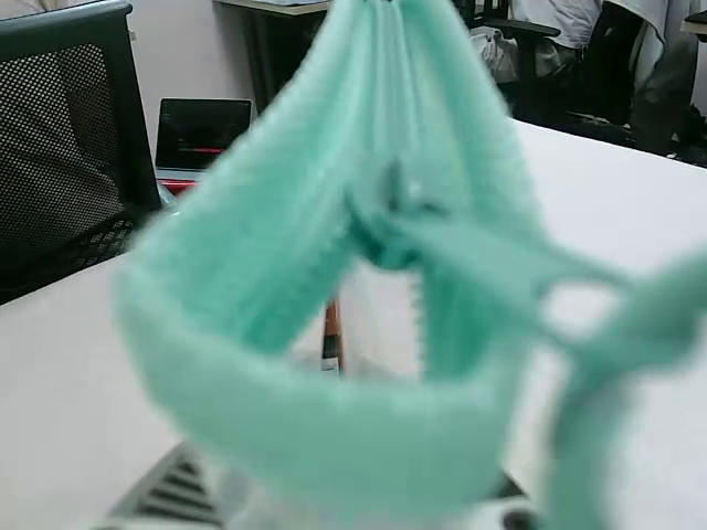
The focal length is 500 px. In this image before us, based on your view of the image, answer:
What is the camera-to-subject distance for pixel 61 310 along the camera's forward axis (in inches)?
14.41

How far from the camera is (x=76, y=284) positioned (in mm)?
390

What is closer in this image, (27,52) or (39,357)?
(39,357)

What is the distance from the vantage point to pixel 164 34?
191.4cm

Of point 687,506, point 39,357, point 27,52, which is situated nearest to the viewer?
point 687,506

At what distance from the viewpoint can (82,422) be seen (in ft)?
0.94

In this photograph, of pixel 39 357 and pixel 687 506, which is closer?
pixel 687 506

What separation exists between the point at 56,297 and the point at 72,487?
17.3 cm

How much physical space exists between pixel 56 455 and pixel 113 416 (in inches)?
1.28

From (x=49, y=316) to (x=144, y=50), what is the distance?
1.84 meters

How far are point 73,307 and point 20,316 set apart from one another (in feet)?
0.13

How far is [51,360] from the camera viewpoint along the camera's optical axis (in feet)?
1.07

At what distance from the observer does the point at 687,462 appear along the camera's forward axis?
253mm

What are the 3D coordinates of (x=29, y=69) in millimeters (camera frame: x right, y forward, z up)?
(-299, 460, 184)

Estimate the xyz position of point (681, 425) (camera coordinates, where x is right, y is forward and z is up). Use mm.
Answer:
(176, 268, -85)

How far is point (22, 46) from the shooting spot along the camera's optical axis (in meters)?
0.45

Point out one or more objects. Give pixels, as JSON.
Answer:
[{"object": "dark screen", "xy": [199, 133]}, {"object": "zipper slider", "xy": [387, 210]}, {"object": "thin orange-brown pencil", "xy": [328, 330]}, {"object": "mint pull strap", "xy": [573, 315]}, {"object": "pouch", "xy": [277, 277]}]

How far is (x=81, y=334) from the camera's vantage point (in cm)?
34.3
